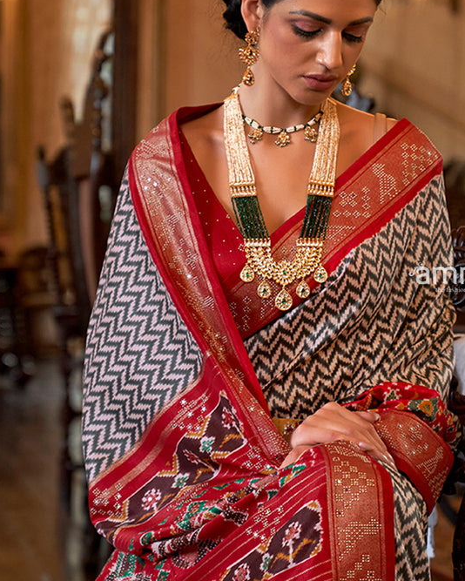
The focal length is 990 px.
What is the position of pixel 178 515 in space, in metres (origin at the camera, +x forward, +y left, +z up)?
(1.55, 0.08, -0.35)

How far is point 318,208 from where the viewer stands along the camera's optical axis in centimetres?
182

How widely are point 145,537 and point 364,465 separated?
1.27 feet

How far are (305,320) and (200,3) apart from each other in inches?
213

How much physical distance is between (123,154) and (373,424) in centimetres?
542

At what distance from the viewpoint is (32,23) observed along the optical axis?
351 inches

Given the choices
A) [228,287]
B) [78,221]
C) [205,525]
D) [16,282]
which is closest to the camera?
[205,525]

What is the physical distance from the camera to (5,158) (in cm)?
897

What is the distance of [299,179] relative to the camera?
1883mm

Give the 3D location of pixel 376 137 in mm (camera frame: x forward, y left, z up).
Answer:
(1947, -285, 303)

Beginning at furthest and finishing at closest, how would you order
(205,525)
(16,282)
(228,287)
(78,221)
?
(16,282), (78,221), (228,287), (205,525)

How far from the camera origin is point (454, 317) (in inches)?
73.7

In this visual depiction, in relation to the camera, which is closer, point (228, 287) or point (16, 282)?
point (228, 287)

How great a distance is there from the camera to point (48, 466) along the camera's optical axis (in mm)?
4675

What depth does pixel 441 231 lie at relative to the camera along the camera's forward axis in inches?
73.3

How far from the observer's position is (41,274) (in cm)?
864

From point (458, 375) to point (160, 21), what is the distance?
211 inches

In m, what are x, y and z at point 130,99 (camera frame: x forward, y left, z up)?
(7.01, 0.73, 1.35)

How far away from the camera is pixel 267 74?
6.18ft

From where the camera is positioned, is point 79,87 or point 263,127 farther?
point 79,87

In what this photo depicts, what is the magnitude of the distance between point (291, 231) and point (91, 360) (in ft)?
1.42

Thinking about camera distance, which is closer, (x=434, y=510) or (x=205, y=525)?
(x=205, y=525)

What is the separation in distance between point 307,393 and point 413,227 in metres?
0.37
